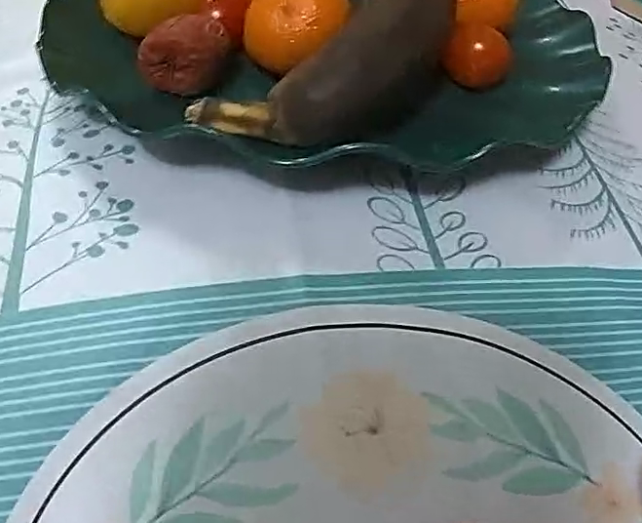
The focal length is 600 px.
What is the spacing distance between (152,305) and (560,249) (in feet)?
0.425

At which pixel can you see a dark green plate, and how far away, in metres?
[545,58], 0.252 metres

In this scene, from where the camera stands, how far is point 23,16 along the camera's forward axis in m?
0.282

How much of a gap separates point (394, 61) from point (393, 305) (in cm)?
8.2

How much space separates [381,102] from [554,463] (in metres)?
0.123

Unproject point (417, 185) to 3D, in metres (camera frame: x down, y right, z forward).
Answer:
(-0.026, 0.032, 0.201)

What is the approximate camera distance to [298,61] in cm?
20.5

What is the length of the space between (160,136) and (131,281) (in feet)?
0.142

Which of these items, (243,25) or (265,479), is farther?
(243,25)

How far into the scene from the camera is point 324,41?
203mm

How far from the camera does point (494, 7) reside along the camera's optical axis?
0.239 metres

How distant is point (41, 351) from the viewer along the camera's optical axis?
0.151 metres

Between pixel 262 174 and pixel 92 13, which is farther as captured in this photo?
pixel 92 13

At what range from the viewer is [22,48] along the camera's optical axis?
0.257 metres

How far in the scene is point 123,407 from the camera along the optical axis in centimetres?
14.2

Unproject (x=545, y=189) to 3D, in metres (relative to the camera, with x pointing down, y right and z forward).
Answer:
(-0.029, 0.080, 0.209)

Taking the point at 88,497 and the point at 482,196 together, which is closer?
the point at 88,497

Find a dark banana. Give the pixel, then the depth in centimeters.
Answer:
[379, 36], 19.0 centimeters

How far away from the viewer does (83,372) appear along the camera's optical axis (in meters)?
0.147
